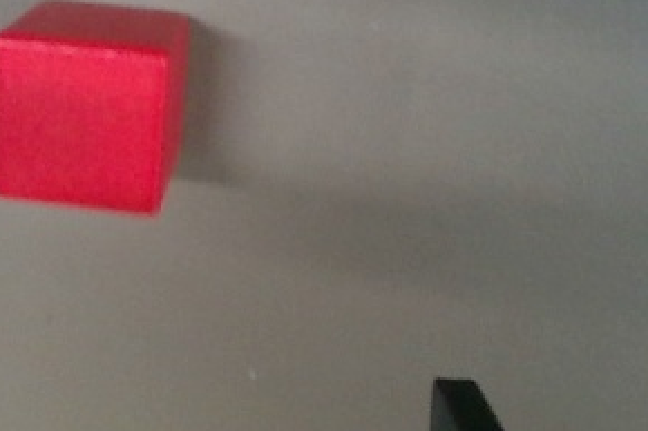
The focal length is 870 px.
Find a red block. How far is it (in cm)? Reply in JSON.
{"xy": [86, 77], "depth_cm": 23.3}
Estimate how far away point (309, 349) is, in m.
0.310
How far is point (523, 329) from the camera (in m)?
0.300
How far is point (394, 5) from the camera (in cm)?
27.1
